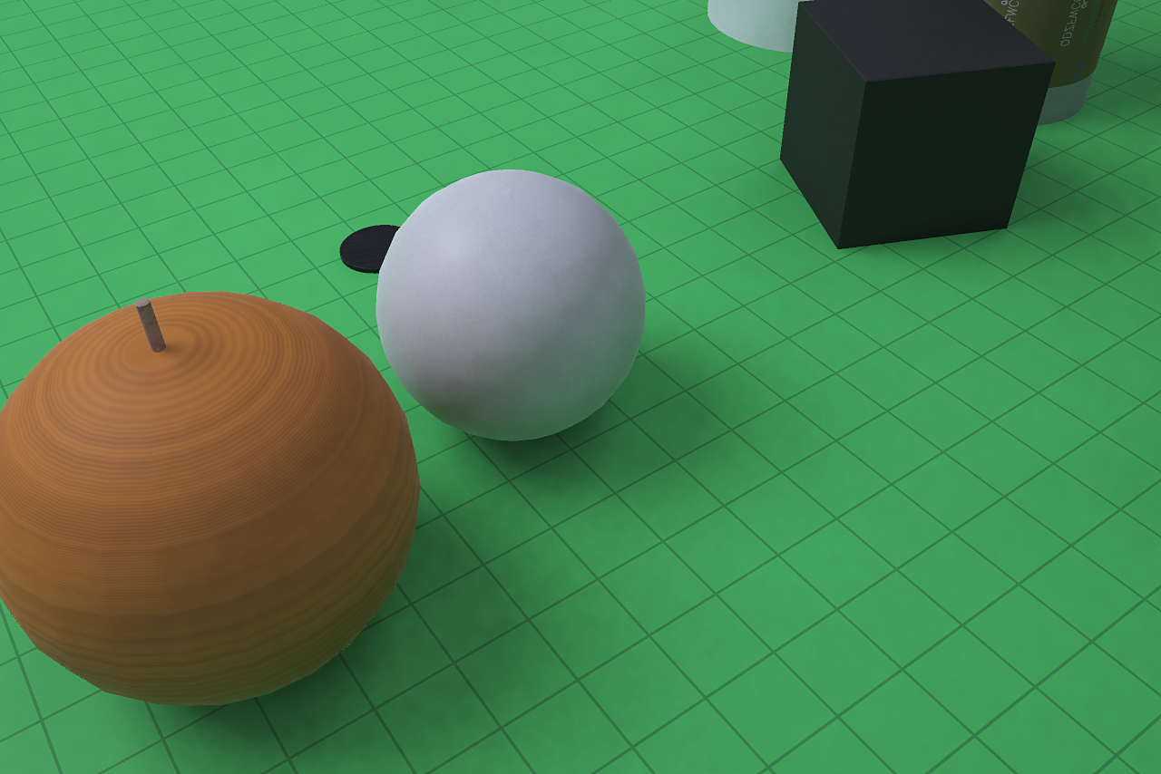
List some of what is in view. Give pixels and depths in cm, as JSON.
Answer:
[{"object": "ball", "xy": [511, 304], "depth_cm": 23.4}, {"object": "cube", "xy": [910, 117], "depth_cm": 31.3}]

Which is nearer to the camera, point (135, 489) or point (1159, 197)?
point (135, 489)

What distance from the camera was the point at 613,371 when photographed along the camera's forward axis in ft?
0.827

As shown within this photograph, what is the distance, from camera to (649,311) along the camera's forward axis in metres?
0.319

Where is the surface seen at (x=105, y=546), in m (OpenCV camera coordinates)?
(-0.077, 0.026, 0.175)

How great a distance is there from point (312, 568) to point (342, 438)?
2.3 centimetres

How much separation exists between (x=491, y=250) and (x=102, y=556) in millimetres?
102

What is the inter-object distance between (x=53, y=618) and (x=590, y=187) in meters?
0.238

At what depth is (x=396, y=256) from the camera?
24.8cm

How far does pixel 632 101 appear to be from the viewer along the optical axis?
1.371 ft

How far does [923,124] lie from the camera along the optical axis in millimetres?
315

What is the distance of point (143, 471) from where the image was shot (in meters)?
0.176

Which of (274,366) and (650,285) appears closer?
(274,366)

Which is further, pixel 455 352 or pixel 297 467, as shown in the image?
pixel 455 352

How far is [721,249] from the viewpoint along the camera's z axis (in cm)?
34.2

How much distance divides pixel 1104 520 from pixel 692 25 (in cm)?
29.6

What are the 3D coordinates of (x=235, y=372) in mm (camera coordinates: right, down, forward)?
(-60, -2, 188)

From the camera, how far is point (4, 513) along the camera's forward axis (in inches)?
7.18
